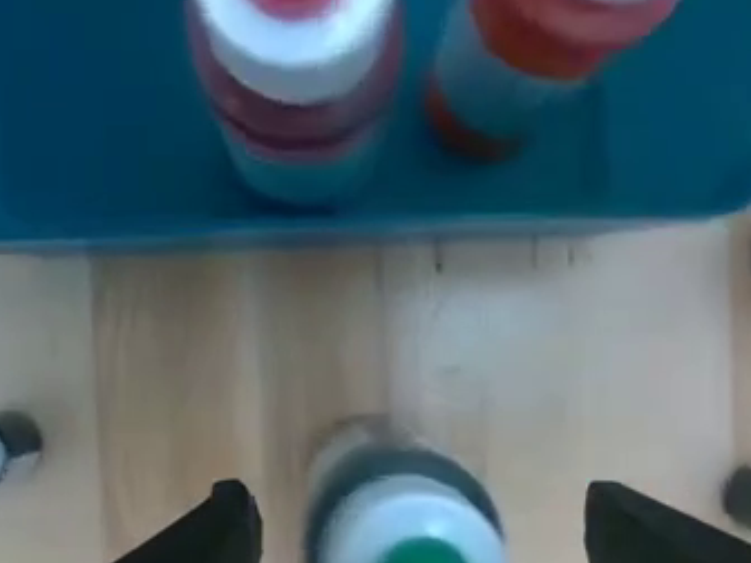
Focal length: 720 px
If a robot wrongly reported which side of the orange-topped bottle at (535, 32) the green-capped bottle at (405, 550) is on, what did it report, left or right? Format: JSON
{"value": "right"}
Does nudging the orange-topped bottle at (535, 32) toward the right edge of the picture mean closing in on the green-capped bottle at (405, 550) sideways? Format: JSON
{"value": "no"}
